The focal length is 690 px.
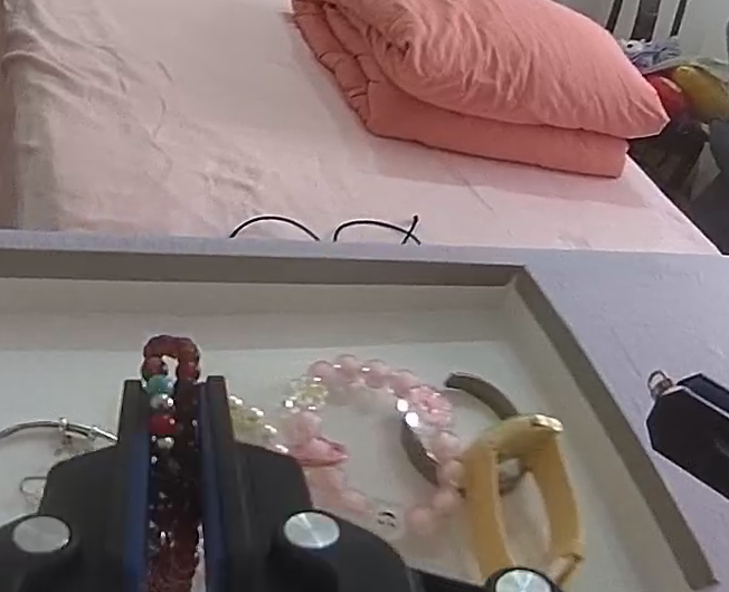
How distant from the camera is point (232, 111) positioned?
1.07m

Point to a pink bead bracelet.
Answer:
[374, 416]

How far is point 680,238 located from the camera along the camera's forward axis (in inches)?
55.15

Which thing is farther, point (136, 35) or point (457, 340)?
point (136, 35)

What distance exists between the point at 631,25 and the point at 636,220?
62.56 inches

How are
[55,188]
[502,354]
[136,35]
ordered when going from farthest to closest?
[136,35] → [55,188] → [502,354]

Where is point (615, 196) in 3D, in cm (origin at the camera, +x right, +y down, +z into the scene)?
(55.4, -19.9, 141.5)

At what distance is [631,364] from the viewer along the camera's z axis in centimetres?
42.0

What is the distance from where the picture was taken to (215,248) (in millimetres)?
296

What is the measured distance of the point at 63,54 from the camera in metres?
1.02

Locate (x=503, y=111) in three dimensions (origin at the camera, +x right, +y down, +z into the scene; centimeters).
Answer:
(26.1, -32.0, 119.1)

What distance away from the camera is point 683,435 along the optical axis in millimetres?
169

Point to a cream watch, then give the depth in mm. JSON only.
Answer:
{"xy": [519, 499], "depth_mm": 299}

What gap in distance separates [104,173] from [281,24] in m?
0.76

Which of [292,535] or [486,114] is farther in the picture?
[486,114]

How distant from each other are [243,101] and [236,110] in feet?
0.13

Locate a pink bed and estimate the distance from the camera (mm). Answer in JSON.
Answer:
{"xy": [234, 86], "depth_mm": 1137}

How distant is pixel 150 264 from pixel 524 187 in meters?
1.08

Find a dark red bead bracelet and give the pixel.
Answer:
(172, 371)

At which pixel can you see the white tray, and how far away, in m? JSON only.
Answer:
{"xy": [200, 273], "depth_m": 0.290}

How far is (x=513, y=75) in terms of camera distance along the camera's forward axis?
1172 mm

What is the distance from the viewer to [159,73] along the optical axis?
1.07 m
